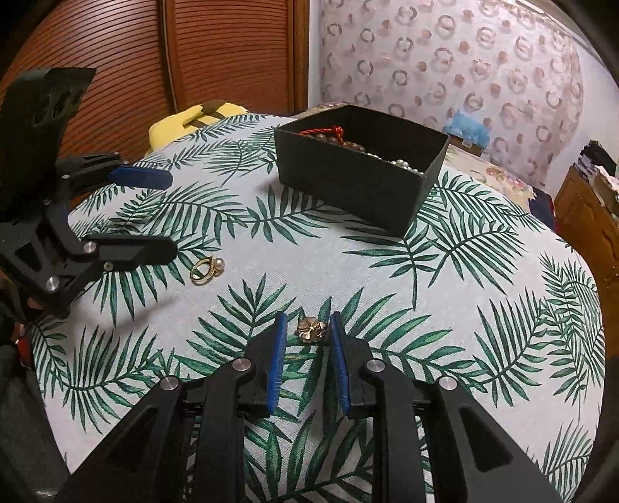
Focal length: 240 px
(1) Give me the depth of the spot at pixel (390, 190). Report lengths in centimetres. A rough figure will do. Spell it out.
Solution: fifteen centimetres
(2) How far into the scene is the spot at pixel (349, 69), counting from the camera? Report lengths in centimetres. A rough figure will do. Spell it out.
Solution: one hundred fifty-nine centimetres
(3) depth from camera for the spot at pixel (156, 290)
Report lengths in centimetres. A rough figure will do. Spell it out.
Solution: fourteen centimetres
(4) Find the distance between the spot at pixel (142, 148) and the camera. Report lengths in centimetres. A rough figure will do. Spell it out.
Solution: sixty-seven centimetres
